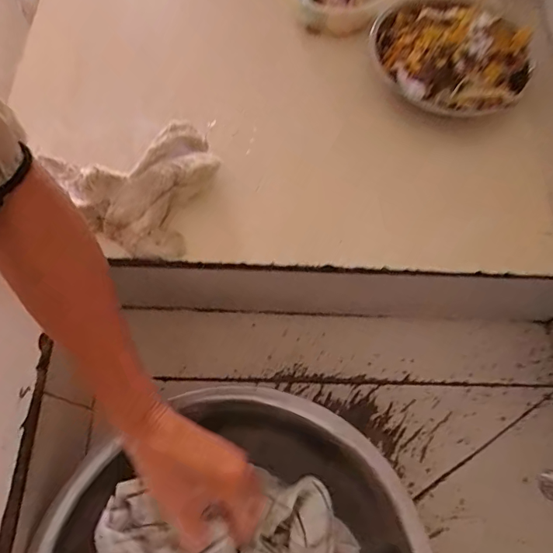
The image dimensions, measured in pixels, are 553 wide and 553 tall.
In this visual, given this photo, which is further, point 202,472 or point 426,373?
point 426,373

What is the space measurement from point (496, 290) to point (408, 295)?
0.300 ft

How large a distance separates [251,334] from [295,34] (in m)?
0.410

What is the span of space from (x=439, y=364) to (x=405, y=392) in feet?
0.178

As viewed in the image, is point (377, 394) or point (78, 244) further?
point (377, 394)

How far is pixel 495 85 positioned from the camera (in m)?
0.530

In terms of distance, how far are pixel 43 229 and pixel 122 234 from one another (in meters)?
0.116

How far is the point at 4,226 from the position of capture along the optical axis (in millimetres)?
339

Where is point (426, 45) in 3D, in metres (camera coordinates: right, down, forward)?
(0.166, -0.256, 0.516)

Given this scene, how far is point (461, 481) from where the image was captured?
513 mm

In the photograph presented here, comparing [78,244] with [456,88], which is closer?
[78,244]

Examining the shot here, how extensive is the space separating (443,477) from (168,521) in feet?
1.043

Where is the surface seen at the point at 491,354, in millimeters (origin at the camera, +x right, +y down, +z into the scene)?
(261, 95, 564)

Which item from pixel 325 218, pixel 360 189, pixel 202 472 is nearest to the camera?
pixel 202 472

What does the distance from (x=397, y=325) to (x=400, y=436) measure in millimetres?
130

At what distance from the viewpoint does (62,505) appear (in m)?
0.409

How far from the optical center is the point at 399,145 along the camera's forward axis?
0.599m

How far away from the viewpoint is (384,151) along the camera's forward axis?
24.67 inches

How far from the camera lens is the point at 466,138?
54.6 cm

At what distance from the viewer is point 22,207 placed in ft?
1.107

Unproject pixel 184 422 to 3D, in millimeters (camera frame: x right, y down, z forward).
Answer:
(-72, 115, 364)

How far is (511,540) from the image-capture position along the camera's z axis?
0.488 m

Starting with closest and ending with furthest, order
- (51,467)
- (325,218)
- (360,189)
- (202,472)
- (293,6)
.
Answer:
(202,472)
(51,467)
(293,6)
(360,189)
(325,218)
